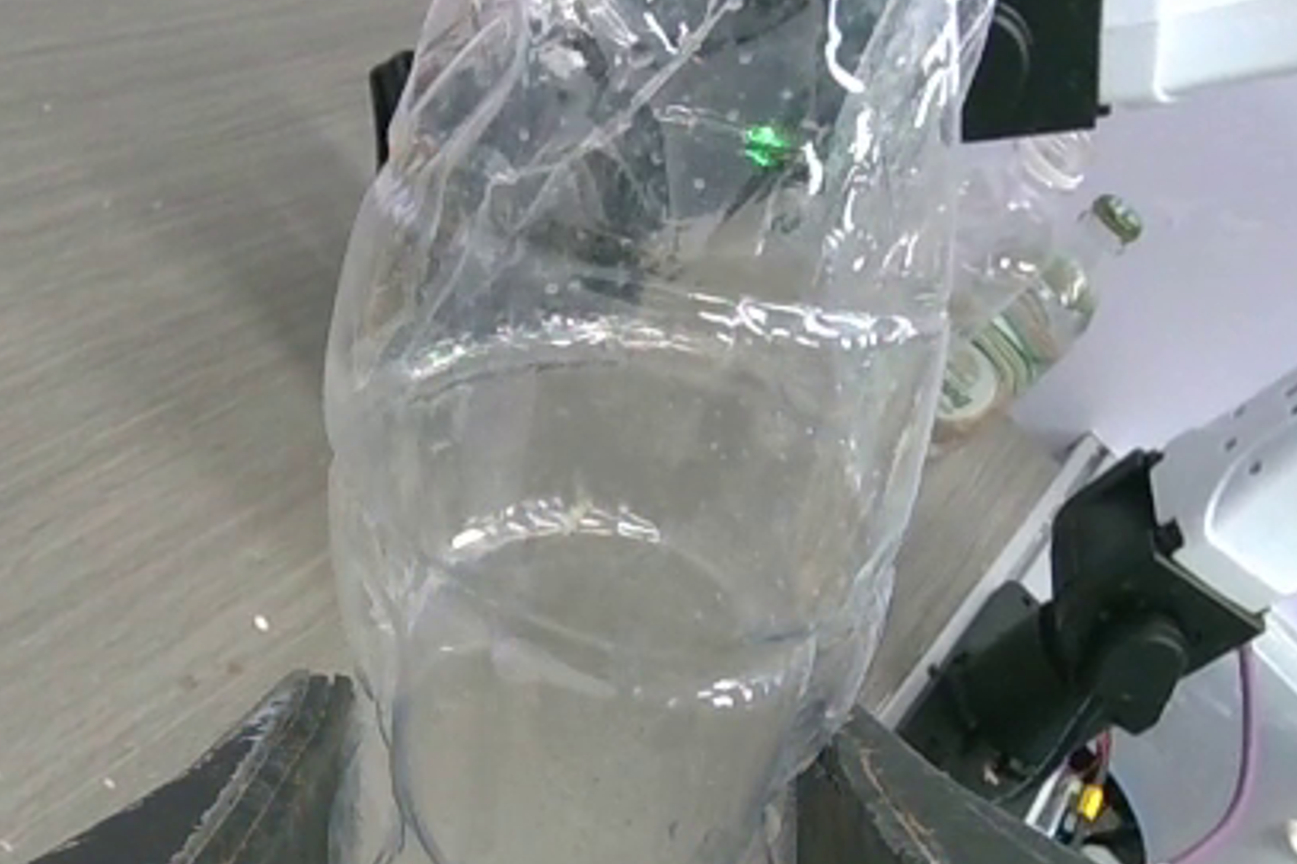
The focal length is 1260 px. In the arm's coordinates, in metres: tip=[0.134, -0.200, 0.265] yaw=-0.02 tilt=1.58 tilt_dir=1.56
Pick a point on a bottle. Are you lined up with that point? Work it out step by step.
Bottle: pixel (638, 326)
Where the gripper would land if it went straight down: (567, 708)
Gap right in the picture ≈ -0.019 m, after correcting for the viewing angle (in raw pixels, the point is right of the landing spot)
Gap up in the picture ≈ 0.006 m
Picture right, in the arm's axes = (cos(yaw), sin(yaw)) = (cos(-0.02), sin(-0.02)) = (1.000, -0.020)
Picture up, in the arm's axes = (-sin(yaw), cos(yaw)) = (0.020, 1.000)
Move = gap right × picture right + gap up × picture up = -0.019 × (1.000, -0.020) + 0.006 × (0.020, 1.000) = (-0.019, 0.006) m
Goal = tip + move = (0.134, -0.200) + (-0.019, 0.006) = (0.115, -0.194) m
Length of the move = √((-0.019)² + 0.006²) = 0.01992 m
Lined up (within 0.02 m)? 0.01992 < 0.02, so yes
